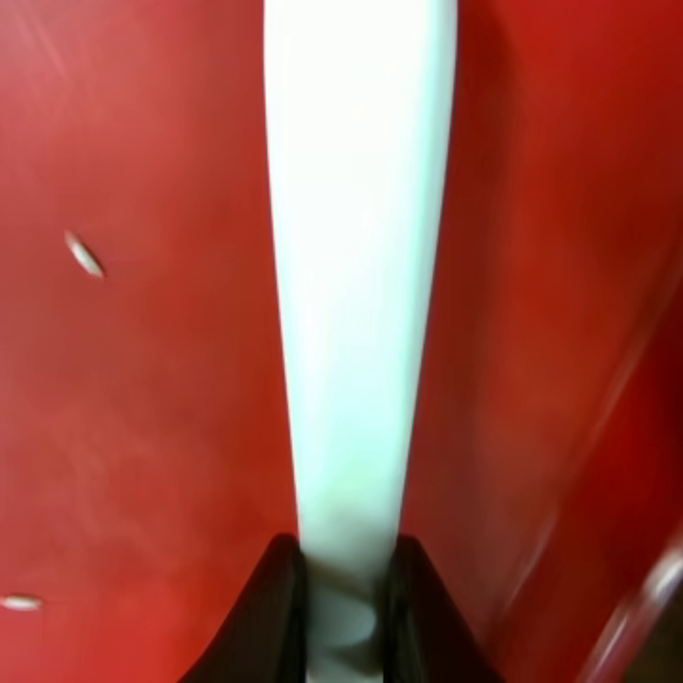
Aligning with the white plastic spoon located at column 353, row 285. Lateral correction? Vertical correction? Answer in cm. Answer in JSON. Use signs: + is right and up.
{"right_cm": 0.1, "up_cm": 4.4}
